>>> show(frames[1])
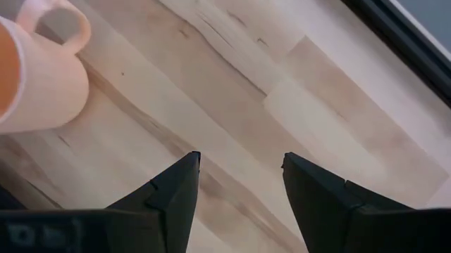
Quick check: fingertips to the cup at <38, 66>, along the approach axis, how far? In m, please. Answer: 0.067 meters in the pointing direction.
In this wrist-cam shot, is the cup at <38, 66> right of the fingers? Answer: No
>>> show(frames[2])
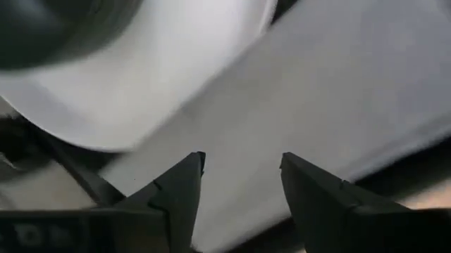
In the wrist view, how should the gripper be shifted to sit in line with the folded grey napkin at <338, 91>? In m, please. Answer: Shift 0.064 meters right and 0.025 meters up.
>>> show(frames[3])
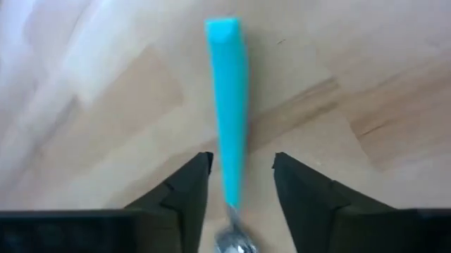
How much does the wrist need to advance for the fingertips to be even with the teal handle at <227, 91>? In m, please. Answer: About 0.026 meters, forward only.
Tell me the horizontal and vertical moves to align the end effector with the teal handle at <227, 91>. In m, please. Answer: I'd say 0.009 meters left and 0.030 meters up.
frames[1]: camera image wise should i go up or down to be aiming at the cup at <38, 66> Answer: Up from the camera's view.
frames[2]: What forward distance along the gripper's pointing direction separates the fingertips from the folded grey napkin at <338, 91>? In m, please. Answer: Estimated 0.053 meters.
